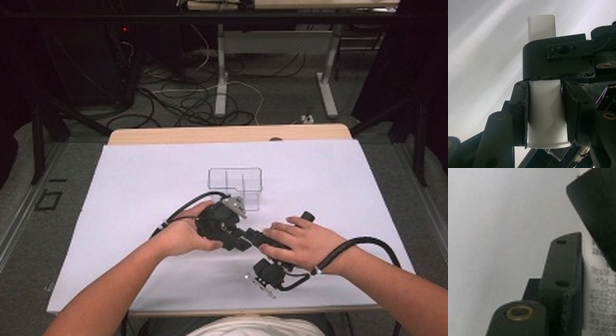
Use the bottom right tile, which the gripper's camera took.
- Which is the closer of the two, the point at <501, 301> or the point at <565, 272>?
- The point at <565, 272> is the nearer one.
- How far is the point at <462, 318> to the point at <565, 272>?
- They're about 8.9 cm apart.
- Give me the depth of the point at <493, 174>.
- I'd say 18.4 cm.
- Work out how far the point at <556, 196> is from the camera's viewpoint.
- The depth is 17.9 cm.
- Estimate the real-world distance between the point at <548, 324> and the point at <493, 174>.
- Best guess: 12.2 cm.
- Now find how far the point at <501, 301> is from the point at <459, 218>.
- Just about 4.7 cm.
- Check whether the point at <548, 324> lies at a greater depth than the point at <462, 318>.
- no
